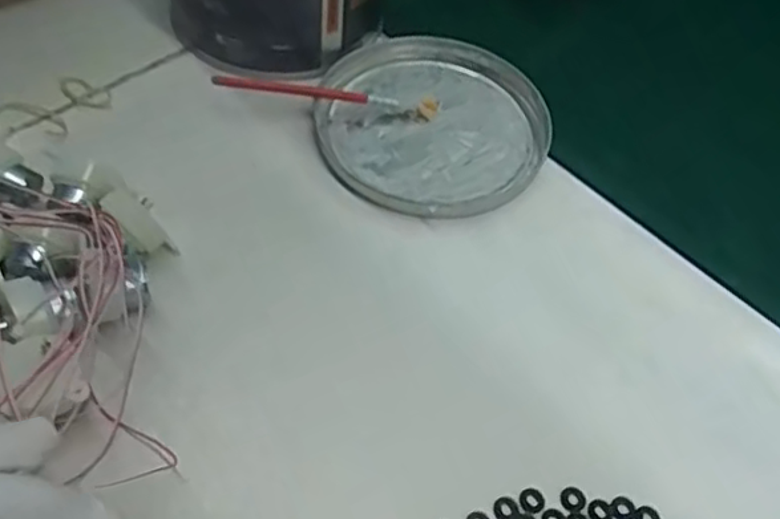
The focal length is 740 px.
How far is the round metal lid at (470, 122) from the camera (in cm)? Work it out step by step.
Edges: (312, 126), (552, 126)
Physical span ≈ 13.7 cm
Apparent span = 552 - 312 = 240 px
Depth = focal length * physical span / apparent span = 740 * 13.7 / 240 = 42.2 cm
